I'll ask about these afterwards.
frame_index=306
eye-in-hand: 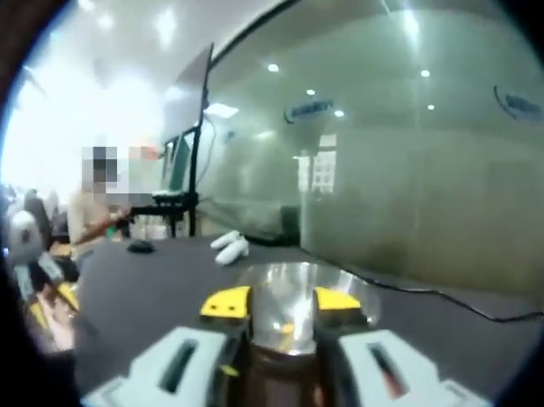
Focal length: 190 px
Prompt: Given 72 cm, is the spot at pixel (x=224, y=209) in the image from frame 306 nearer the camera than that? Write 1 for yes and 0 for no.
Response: 0

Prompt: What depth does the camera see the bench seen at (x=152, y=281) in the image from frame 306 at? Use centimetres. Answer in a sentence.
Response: Measured from the camera, the bench seen at (x=152, y=281) in the image from frame 306 is 33.1 cm away.

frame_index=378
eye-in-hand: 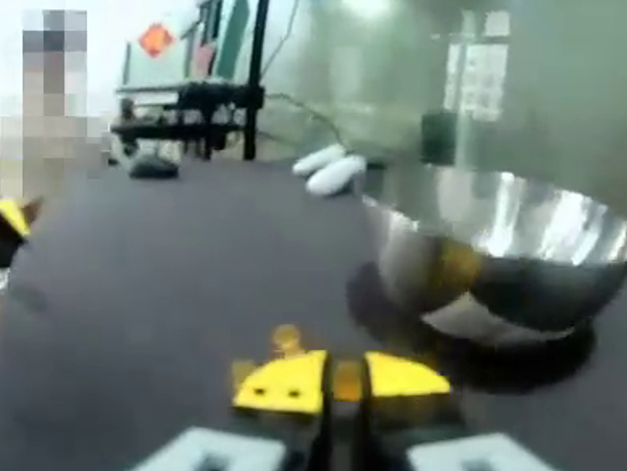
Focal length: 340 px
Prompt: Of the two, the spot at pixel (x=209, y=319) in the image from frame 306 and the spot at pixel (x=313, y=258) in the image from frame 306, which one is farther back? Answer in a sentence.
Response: Between the spot at pixel (x=209, y=319) in the image from frame 306 and the spot at pixel (x=313, y=258) in the image from frame 306, the more distant from the lens is the spot at pixel (x=313, y=258) in the image from frame 306.

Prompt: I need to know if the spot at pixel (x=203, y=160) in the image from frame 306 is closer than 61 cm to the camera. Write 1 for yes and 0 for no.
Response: 0

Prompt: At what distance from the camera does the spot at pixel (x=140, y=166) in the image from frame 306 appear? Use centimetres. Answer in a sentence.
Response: The camera sees the spot at pixel (x=140, y=166) in the image from frame 306 at a depth of 283.7 cm.

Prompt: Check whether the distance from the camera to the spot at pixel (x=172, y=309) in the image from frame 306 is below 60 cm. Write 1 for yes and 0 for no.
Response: 1

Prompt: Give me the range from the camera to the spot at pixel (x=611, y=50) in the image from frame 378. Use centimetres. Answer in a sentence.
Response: Along the camera's viewing axis, the spot at pixel (x=611, y=50) in the image from frame 378 is 30.4 cm out.

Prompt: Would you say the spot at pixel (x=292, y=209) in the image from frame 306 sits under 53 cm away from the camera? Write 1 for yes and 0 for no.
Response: 0

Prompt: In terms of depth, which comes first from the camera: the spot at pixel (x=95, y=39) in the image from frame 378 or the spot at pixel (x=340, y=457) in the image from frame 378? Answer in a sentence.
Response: The nearer to the camera, of the spot at pixel (x=95, y=39) in the image from frame 378 and the spot at pixel (x=340, y=457) in the image from frame 378, is the spot at pixel (x=340, y=457) in the image from frame 378.

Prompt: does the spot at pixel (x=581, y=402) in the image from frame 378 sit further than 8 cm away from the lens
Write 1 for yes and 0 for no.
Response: 1

